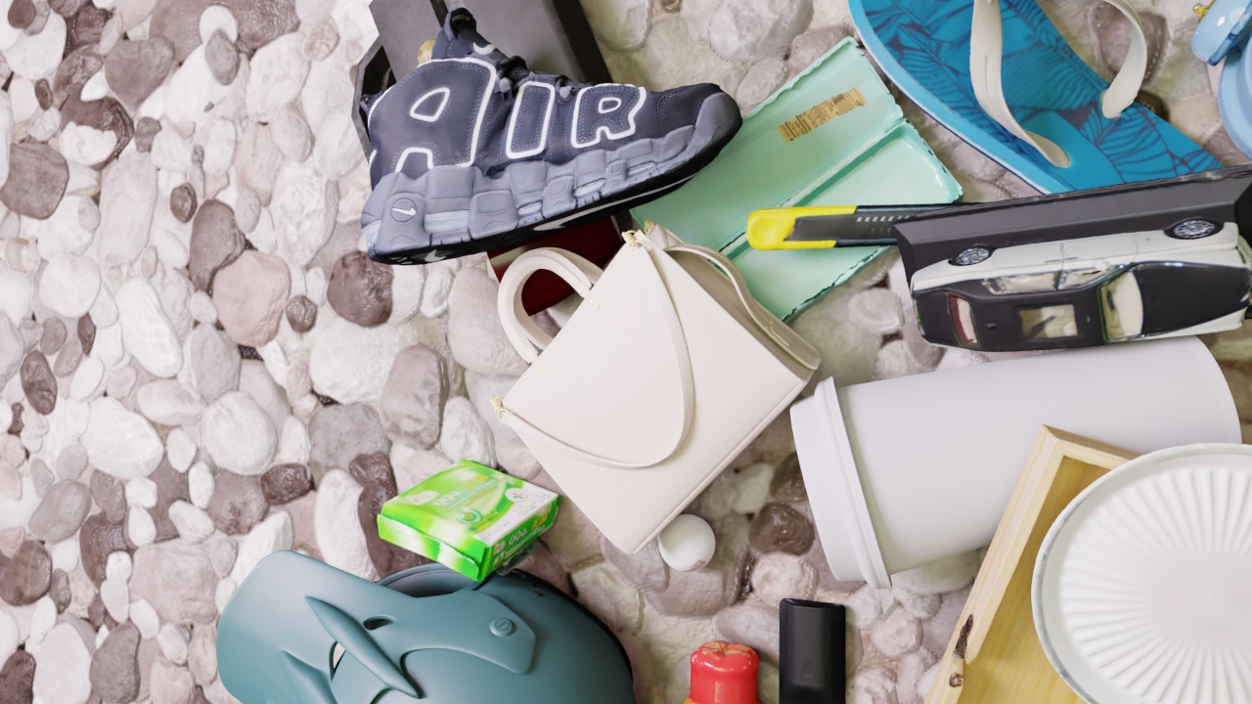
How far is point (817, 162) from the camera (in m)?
0.586
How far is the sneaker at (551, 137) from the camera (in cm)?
57.5
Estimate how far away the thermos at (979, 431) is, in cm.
52.9
